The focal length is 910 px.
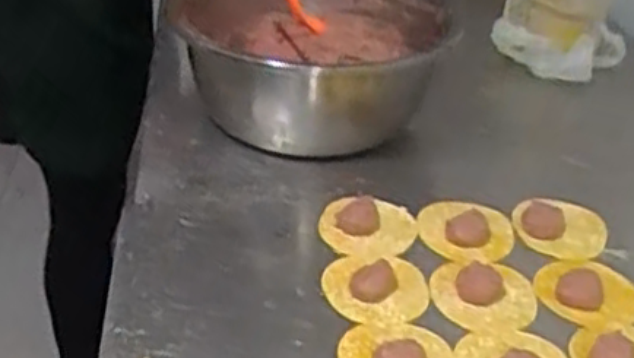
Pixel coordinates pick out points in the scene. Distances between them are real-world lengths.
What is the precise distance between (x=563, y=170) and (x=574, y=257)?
282 mm

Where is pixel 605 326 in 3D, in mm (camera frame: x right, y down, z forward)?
(217, 111, 697)

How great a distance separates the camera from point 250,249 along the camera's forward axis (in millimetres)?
766

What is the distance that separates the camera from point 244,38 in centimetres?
99.5

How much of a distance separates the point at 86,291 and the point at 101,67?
371mm

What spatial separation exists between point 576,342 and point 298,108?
1.073ft

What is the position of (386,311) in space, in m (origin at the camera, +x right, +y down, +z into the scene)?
(0.053, 0.101, 0.696)

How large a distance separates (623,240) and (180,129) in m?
0.45

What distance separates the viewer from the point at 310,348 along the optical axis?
66.9 centimetres

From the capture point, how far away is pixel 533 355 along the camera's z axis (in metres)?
0.66

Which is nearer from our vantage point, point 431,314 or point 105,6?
point 431,314

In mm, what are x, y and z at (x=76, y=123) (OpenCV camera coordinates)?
(-346, -80, 1302)

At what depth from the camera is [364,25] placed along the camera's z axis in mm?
1022

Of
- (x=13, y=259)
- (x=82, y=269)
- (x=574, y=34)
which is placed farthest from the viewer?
(x=13, y=259)

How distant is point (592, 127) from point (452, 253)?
0.29 metres

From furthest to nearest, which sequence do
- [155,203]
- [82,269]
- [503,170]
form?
[82,269] > [503,170] > [155,203]

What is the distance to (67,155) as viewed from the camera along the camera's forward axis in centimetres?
135.5

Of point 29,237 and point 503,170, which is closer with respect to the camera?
point 503,170

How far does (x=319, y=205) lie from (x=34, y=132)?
2.274 ft

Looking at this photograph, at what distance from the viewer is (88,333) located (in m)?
1.46

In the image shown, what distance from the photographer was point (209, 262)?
0.74m

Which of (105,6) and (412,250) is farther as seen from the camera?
(105,6)

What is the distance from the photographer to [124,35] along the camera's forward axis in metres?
1.30
